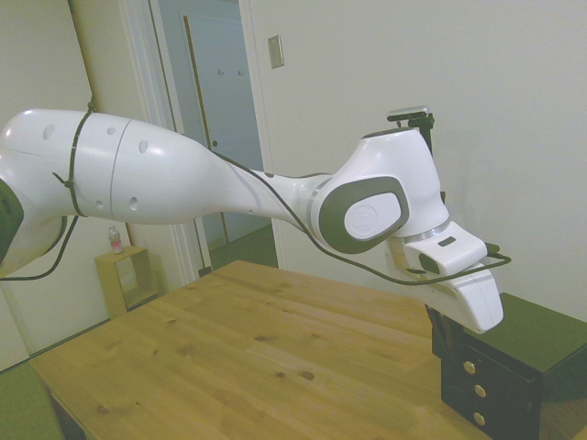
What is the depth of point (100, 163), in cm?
33.0
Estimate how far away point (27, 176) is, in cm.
32.2
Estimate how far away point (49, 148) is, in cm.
32.2
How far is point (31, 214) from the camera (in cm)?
33.3
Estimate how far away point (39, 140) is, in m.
0.322
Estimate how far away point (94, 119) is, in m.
0.344
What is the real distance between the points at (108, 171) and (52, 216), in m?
0.085
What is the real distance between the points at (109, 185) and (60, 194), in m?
0.046
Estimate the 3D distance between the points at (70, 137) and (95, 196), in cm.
5.6
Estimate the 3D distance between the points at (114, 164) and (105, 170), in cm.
1.0
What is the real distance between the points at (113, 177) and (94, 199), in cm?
2.7
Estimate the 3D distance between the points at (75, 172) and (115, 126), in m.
0.058
